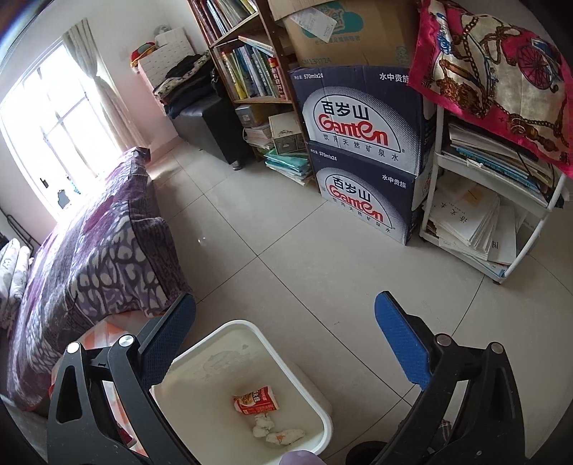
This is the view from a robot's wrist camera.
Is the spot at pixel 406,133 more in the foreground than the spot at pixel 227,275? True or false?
true
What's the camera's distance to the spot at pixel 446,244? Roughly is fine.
46 cm
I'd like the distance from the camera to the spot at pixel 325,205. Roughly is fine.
78 cm
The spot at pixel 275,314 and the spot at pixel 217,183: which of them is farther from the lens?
the spot at pixel 217,183
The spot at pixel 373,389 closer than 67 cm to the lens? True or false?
true
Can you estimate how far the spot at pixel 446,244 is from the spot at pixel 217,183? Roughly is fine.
108 cm
